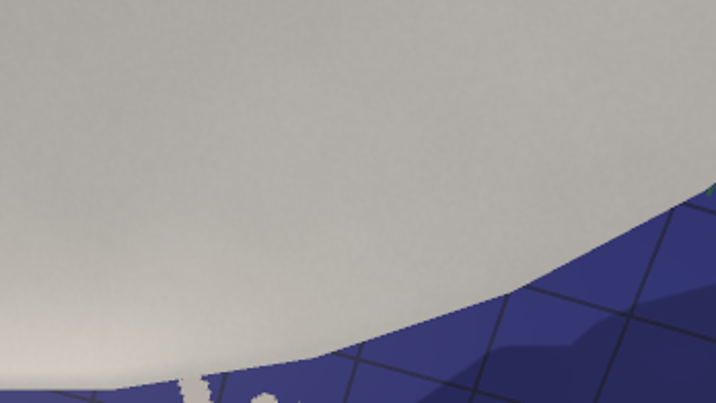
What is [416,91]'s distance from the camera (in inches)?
3.52

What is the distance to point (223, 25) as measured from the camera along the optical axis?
0.094m

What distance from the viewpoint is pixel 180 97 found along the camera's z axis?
9.5 centimetres

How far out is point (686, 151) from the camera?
0.269ft

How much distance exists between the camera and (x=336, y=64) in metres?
0.092
